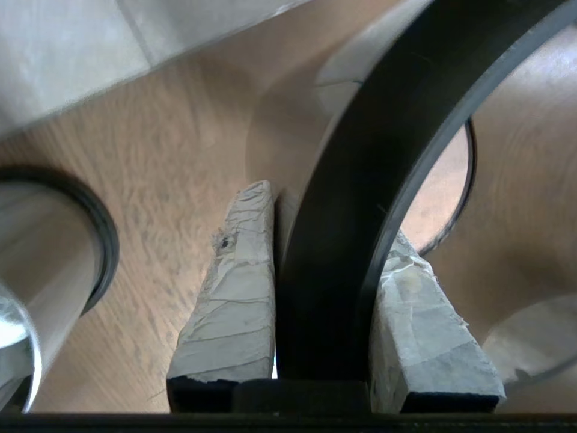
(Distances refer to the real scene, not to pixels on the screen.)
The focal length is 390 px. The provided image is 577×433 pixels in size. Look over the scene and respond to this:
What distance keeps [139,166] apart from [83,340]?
0.902 feet

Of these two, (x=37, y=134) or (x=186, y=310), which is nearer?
(x=37, y=134)

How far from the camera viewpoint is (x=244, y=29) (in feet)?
1.91

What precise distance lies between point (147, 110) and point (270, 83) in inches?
7.47

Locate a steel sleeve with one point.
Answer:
(372, 180)

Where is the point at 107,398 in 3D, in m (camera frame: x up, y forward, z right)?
(-0.285, 0.592, -0.285)

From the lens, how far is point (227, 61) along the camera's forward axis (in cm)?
57.9

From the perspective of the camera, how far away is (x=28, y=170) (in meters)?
0.52

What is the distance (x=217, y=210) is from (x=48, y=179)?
23.8cm

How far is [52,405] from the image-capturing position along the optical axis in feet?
1.86

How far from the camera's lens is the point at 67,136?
1.727 ft

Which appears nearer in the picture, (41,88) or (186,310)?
(41,88)

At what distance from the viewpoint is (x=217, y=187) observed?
1.966ft

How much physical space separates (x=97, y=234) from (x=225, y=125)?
0.803 feet

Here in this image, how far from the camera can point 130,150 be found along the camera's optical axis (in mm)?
554

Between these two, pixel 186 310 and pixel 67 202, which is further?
pixel 186 310

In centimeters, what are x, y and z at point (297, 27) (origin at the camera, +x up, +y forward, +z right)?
(29.6, 60.7, 1.3)

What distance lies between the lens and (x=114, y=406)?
23.39 inches
